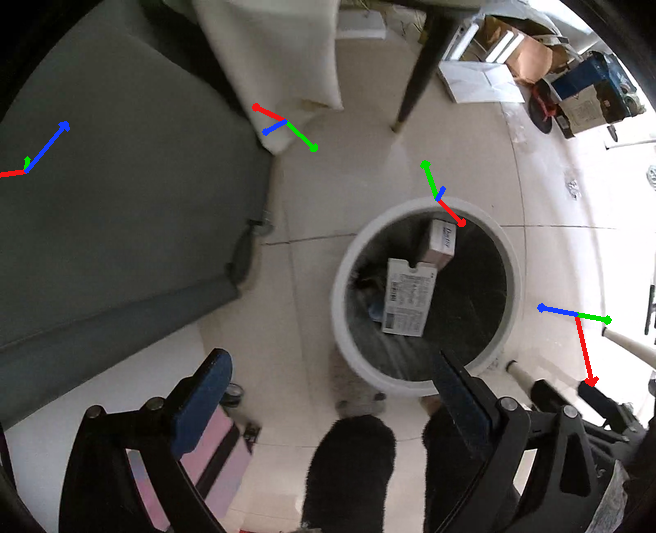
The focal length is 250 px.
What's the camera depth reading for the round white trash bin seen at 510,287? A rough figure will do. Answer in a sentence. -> The distance between the lens and the round white trash bin seen at 510,287 is 263 millimeters.
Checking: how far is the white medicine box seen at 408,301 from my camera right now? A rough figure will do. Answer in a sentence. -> The estimated depth of the white medicine box seen at 408,301 from the camera is 369 millimeters.
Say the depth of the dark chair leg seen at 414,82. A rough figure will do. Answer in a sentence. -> The distance between the lens and the dark chair leg seen at 414,82 is 273 millimeters.
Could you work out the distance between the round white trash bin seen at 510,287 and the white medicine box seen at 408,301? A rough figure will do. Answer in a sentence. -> The distance separating the round white trash bin seen at 510,287 and the white medicine box seen at 408,301 is roughly 156 millimeters.
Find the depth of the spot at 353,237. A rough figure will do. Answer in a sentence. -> In this image, the depth of the spot at 353,237 is roughly 518 millimeters.
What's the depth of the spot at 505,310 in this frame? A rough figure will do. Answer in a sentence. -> The distance between the lens and the spot at 505,310 is 272 millimeters.
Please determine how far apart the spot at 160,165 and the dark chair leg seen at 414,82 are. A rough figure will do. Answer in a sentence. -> Going straight from the spot at 160,165 to the dark chair leg seen at 414,82 covers 350 millimeters.
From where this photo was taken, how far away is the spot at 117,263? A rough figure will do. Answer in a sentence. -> From where the picture was taken, the spot at 117,263 is about 175 millimeters away.
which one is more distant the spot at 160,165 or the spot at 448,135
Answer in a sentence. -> Of the spot at 160,165 and the spot at 448,135, the one with the larger depth is the spot at 448,135.
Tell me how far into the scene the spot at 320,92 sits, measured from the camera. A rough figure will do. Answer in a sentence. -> Along the camera's viewing axis, the spot at 320,92 is 294 millimeters out.
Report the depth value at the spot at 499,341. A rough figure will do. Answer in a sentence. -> The range from the camera to the spot at 499,341 is 269 millimeters.
